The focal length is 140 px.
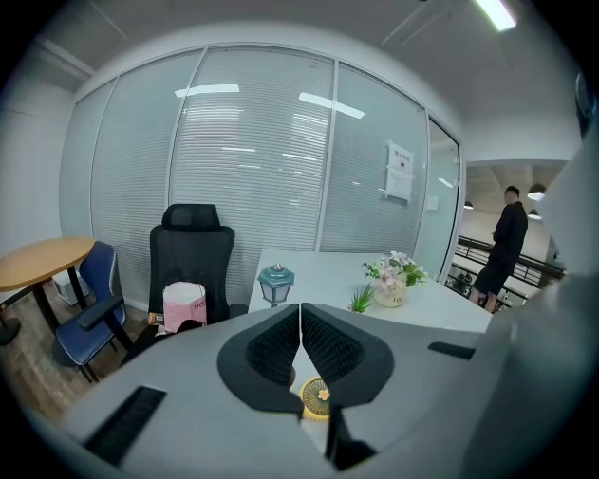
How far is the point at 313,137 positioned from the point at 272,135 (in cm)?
28.1

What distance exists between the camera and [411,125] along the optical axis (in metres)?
0.963

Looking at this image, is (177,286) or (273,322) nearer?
(273,322)

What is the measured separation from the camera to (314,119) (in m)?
0.829

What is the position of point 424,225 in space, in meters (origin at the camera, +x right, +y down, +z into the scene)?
(1.424, -0.153, 1.321)

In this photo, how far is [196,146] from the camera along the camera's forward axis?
28.57 inches

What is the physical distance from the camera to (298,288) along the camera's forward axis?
542 mm

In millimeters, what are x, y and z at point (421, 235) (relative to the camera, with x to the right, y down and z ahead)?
(1276, -32, 1243)

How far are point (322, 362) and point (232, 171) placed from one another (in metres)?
1.014

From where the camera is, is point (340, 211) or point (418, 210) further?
point (418, 210)

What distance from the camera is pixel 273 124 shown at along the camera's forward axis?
792 millimetres

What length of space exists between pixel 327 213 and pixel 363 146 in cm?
61.9

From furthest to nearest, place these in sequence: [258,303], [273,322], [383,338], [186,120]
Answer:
[186,120], [258,303], [273,322], [383,338]

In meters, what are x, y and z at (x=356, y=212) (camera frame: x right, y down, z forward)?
(0.444, -0.206, 1.061)

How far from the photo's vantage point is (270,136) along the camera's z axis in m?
0.809

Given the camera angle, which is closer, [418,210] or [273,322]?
[273,322]

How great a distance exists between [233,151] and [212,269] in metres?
0.748

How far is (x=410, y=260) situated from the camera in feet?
1.434

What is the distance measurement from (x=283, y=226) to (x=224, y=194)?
0.445 meters

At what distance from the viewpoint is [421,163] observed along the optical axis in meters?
1.071

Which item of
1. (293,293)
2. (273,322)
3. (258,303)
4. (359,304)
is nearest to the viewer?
(273,322)

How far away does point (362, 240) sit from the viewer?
1128 millimetres

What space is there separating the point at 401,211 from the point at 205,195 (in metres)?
1.588
